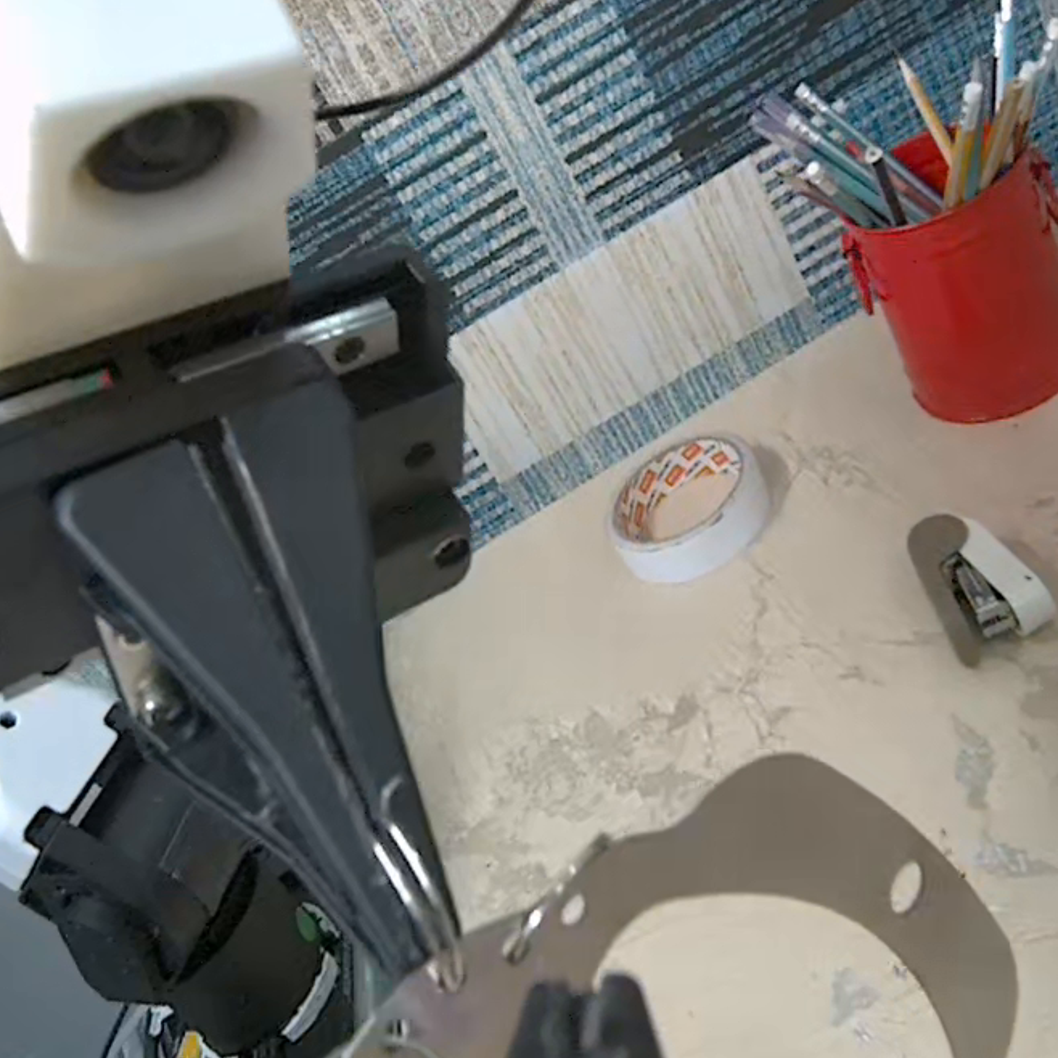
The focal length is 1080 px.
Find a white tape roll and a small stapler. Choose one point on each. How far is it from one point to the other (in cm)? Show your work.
White tape roll: at (688, 512), depth ≈ 59.4 cm
Small stapler: at (989, 598), depth ≈ 44.8 cm
Offset in the image plane ≈ 11.1 cm
Depth offset = 59.4 - 44.8 = 14.6 cm
Total distance = √(offset in the image plane² + depth offset²) = √(11.1² + 14.6²) = 18.3 cm
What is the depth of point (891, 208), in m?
0.499
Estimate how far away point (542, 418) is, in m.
0.764
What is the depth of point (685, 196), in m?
0.719
